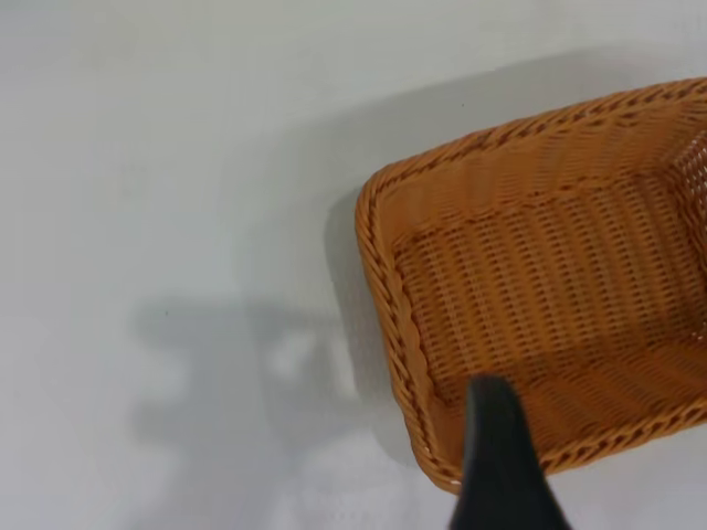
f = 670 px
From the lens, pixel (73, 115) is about 47 cm away.
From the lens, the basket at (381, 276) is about 40 cm away.
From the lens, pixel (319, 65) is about 51 cm away.
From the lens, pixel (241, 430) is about 46 cm away.
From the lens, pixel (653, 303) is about 50 cm away.
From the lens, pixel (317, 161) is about 50 cm away.
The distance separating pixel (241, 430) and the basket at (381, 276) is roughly 15 cm.
